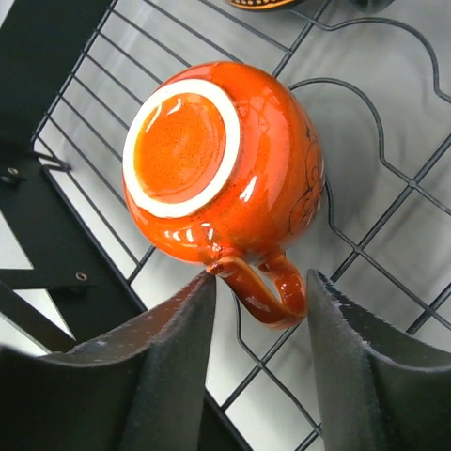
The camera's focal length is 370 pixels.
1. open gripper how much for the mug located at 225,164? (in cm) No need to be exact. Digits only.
7
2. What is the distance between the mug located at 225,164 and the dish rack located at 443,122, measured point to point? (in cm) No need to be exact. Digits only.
11
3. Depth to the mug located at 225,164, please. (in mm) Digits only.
118
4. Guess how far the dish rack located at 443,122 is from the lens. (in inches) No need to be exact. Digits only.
7
